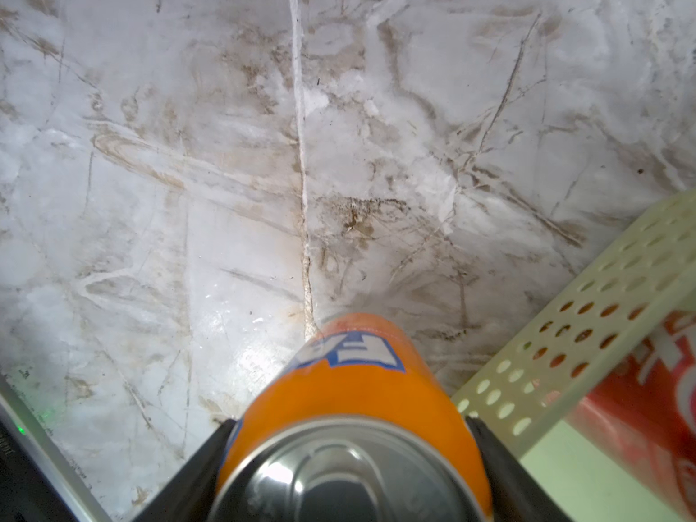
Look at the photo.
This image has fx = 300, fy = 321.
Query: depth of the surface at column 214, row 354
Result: 7.9 inches
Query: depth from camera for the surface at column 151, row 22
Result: 8.5 inches
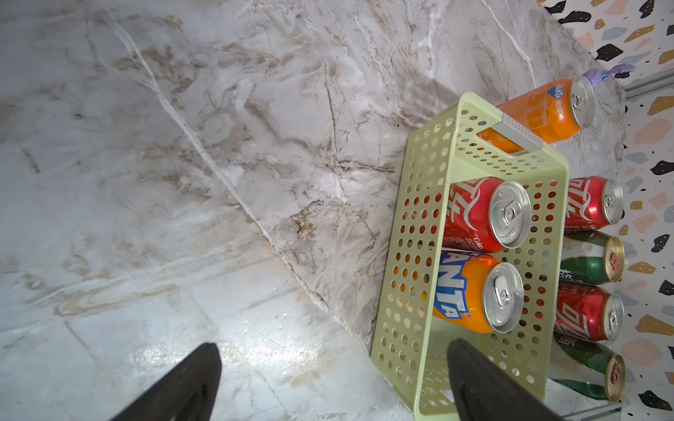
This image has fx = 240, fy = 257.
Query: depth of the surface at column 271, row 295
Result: 9.2 inches
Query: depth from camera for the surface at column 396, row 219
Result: 11.2 inches
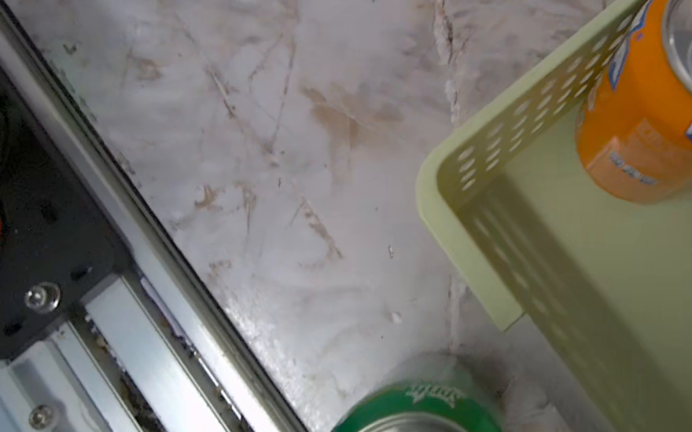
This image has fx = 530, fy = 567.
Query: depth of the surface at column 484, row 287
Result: 7.4 inches
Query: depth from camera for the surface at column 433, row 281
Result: 10.8 inches
